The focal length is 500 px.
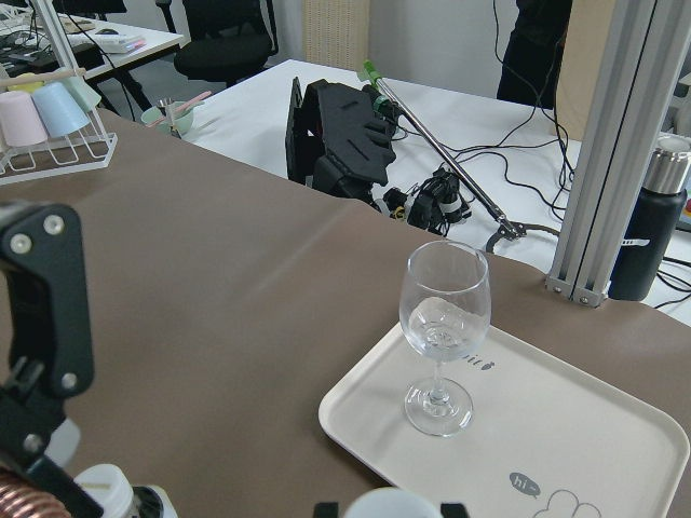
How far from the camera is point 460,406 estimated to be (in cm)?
51.8

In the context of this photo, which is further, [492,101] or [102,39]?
[102,39]

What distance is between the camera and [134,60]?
1.92m

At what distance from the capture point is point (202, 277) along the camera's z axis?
715mm

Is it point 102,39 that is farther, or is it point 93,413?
point 102,39

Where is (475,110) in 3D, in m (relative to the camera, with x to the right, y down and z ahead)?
(0.331, -0.378, 1.285)

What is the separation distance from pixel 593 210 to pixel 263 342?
0.41 m

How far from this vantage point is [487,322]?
41.7 centimetres

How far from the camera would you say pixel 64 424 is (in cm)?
16.1

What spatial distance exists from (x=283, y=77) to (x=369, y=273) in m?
1.09

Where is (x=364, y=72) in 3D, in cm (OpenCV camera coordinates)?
(4.6, -48.4, 130.8)

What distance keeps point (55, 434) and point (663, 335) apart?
1.997 ft

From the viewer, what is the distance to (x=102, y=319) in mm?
667

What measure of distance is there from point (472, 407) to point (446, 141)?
0.79m

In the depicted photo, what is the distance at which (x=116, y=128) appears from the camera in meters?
1.13

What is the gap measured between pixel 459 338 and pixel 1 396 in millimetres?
327

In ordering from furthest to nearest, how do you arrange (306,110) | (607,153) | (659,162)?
1. (306,110)
2. (659,162)
3. (607,153)

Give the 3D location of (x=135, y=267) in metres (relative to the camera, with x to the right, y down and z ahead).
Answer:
(-0.316, 0.015, 0.748)

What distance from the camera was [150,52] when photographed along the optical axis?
1967mm

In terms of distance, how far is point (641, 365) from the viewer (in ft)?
1.77

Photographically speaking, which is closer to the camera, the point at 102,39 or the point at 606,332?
the point at 606,332

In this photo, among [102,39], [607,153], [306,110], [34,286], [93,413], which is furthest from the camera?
[102,39]

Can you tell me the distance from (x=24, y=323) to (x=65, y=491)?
0.06 m
